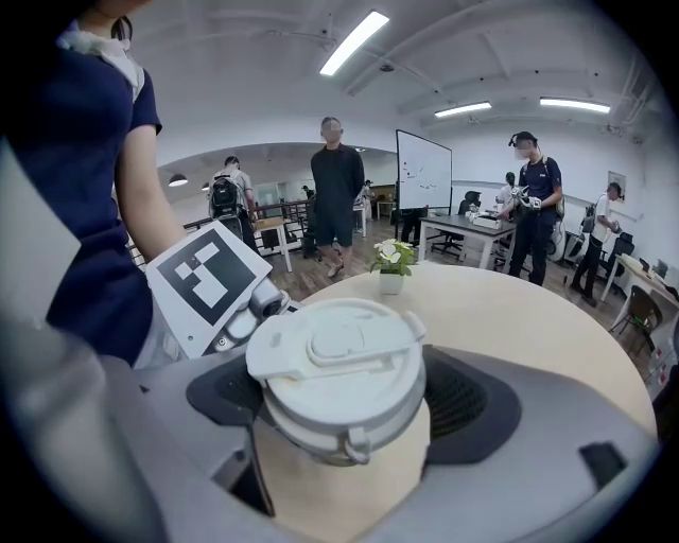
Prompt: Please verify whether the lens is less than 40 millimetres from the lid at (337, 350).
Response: No

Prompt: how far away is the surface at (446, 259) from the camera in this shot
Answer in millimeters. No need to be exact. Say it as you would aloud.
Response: Two thousand two hundred ninety-one millimetres

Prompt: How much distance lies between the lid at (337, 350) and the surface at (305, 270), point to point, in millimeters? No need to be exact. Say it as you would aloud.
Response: Two thousand four hundred seventy-six millimetres

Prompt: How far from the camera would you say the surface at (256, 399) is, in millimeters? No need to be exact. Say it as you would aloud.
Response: Sixty-two millimetres

